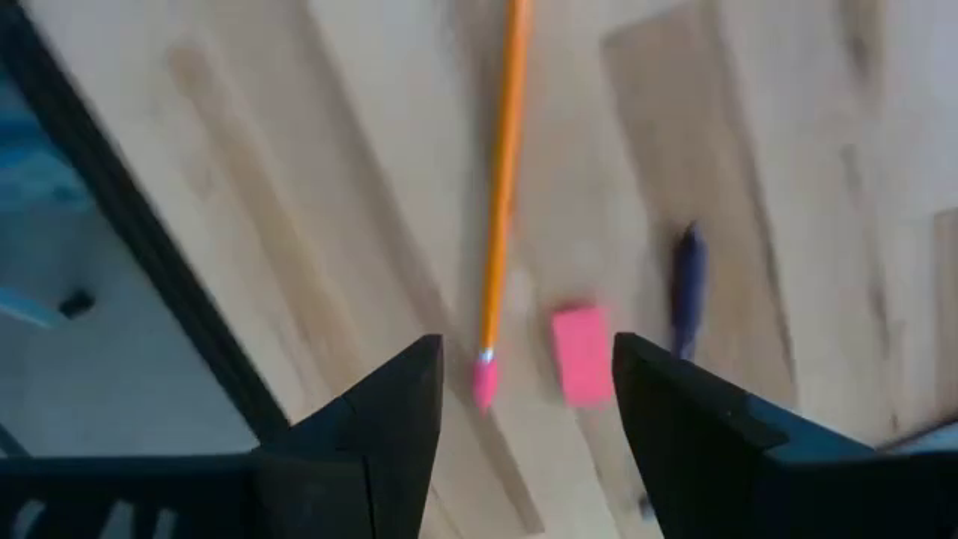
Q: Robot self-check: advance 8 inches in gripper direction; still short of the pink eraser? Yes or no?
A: no
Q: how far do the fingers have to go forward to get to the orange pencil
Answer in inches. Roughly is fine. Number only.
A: 3
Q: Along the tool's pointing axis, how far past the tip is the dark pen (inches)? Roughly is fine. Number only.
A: 3
